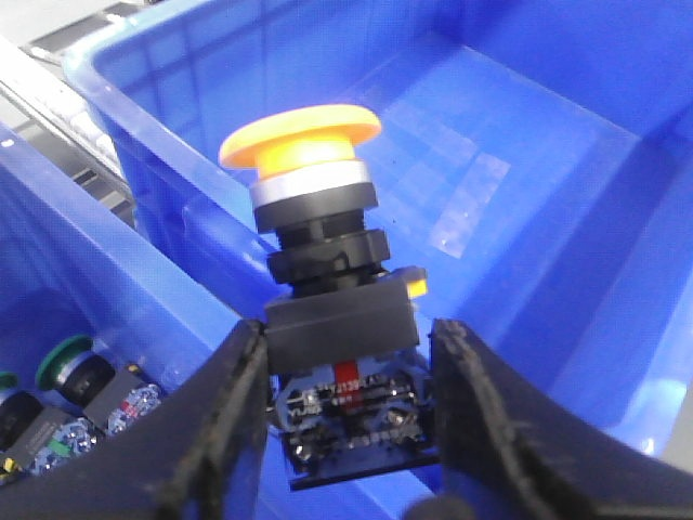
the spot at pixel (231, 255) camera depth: 0.243 metres
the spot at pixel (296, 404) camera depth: 0.114 metres
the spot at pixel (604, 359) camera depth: 0.298 metres
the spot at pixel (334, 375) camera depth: 0.113 metres
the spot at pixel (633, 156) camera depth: 0.524 metres
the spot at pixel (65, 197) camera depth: 0.233 metres
